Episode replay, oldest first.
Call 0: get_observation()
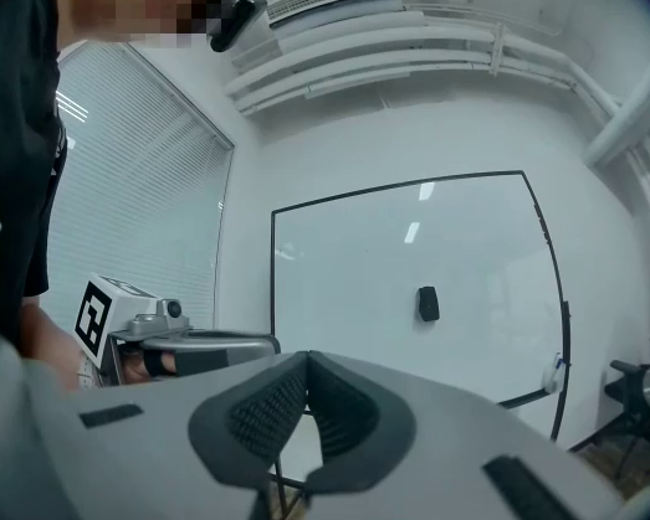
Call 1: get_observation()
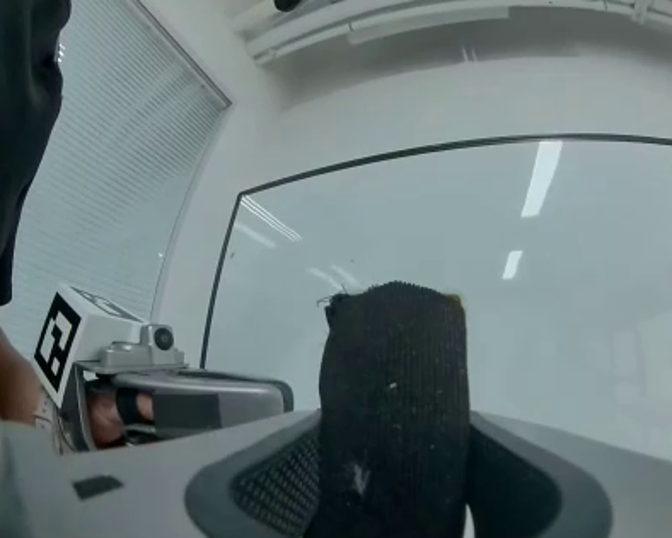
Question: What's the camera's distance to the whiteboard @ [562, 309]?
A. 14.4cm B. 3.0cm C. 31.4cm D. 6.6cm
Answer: C. 31.4cm

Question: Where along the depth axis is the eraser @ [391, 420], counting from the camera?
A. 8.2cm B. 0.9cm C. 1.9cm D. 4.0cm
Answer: A. 8.2cm

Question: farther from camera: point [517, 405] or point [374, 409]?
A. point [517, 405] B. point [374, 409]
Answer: A. point [517, 405]

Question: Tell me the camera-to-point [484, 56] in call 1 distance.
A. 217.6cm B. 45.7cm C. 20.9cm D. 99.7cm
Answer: D. 99.7cm

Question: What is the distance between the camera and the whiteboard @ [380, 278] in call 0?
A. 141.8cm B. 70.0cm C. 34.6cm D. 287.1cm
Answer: B. 70.0cm

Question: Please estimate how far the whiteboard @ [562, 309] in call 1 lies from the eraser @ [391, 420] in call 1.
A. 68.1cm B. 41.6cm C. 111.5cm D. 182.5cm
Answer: B. 41.6cm

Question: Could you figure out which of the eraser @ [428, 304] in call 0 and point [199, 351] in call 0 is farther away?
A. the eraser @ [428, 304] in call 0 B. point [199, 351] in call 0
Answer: A. the eraser @ [428, 304] in call 0

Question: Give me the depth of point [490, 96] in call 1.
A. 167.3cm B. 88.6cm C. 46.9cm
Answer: B. 88.6cm

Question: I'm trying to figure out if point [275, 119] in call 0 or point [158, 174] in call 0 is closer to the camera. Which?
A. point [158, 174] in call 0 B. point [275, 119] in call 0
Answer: A. point [158, 174] in call 0

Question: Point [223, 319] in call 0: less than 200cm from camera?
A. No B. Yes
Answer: B. Yes

